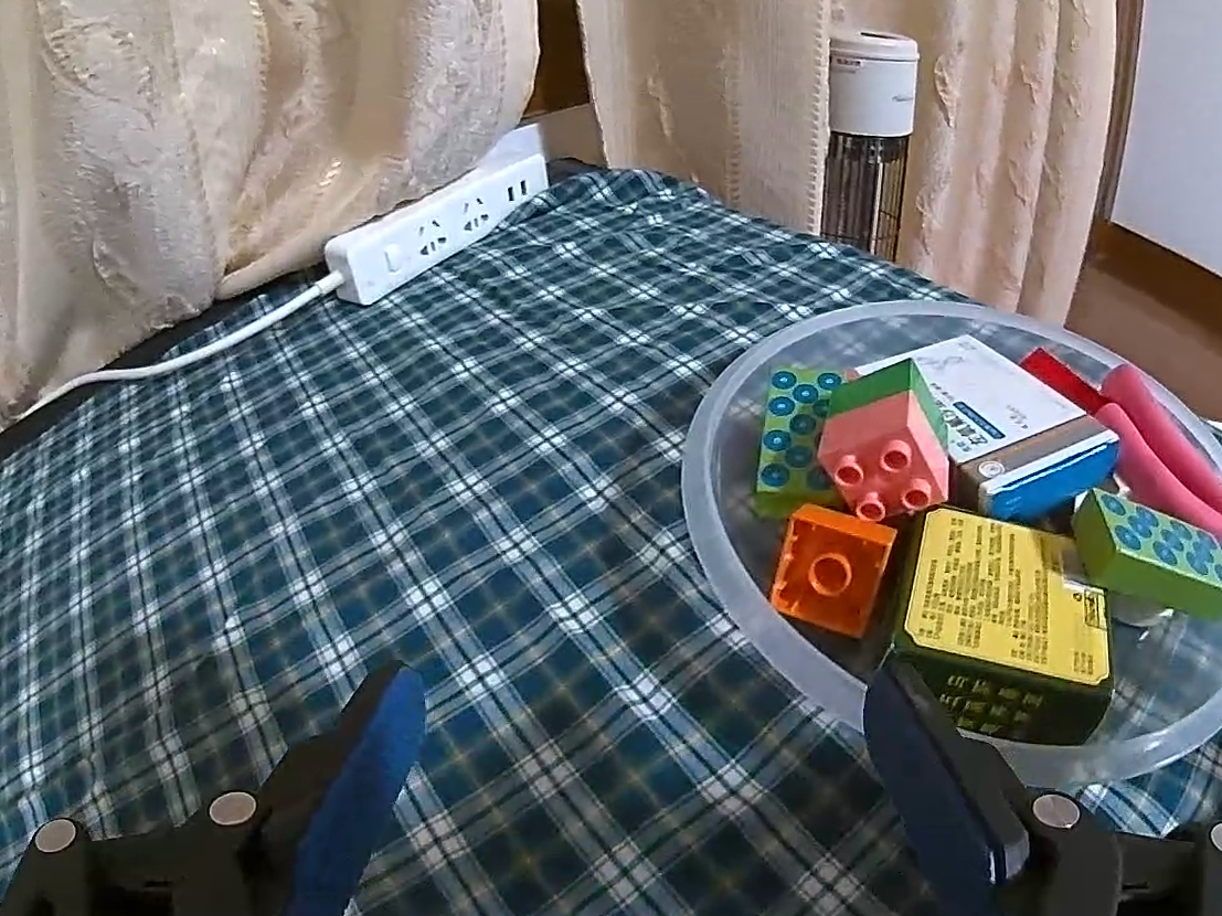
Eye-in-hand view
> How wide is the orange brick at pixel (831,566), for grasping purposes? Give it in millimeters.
About 32 millimeters.
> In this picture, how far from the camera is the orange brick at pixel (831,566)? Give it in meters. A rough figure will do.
0.20 meters, roughly.
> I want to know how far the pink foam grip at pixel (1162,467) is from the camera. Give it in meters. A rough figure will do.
0.19 meters.
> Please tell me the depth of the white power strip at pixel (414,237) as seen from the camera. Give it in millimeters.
Close to 411 millimeters.
